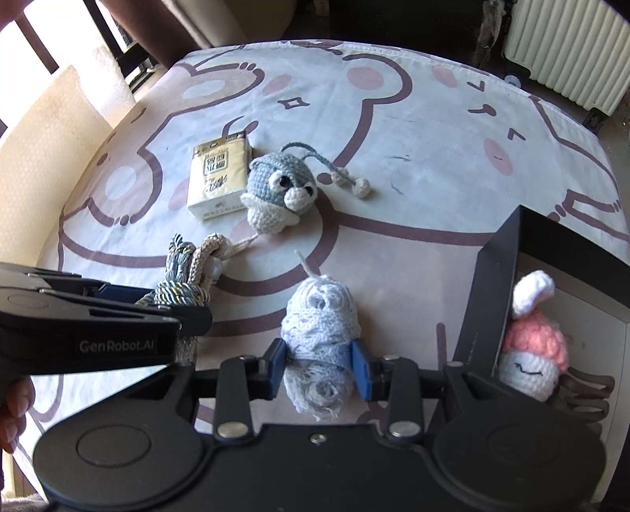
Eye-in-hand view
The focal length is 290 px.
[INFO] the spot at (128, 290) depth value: 17 cm
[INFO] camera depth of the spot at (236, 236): 23 cm
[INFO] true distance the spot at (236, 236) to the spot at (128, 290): 10 cm
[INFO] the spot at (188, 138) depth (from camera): 28 cm
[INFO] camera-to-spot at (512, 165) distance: 23 cm
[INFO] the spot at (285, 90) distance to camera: 29 cm
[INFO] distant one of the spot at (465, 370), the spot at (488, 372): the spot at (488, 372)
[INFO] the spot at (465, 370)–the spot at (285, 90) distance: 33 cm
